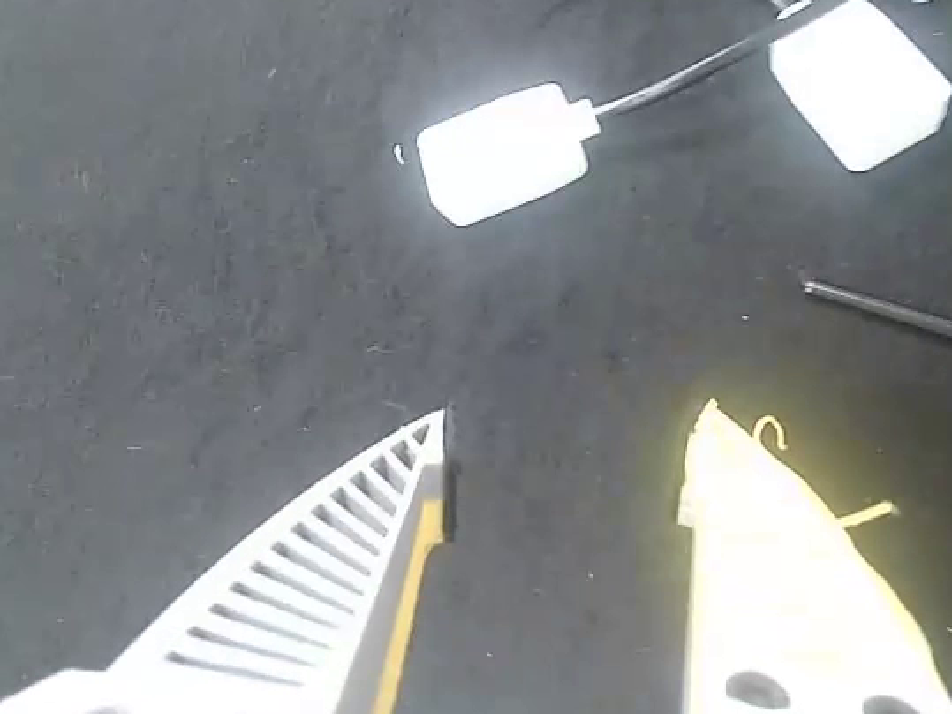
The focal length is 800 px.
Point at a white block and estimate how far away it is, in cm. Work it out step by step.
Position in the image: (855, 75)
Opposite edges: (815, 22), (912, 143)
Size in the image = √((912 - 815)² + (143 - 22)²) = 155 px
Real size ≈ 4.5 cm
Distance from the camera = focal length · real size / size in the image = 800 · 4.5 / 155 = 23.2 cm
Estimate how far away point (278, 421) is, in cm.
27.0
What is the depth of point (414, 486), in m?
0.11
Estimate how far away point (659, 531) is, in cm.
22.6
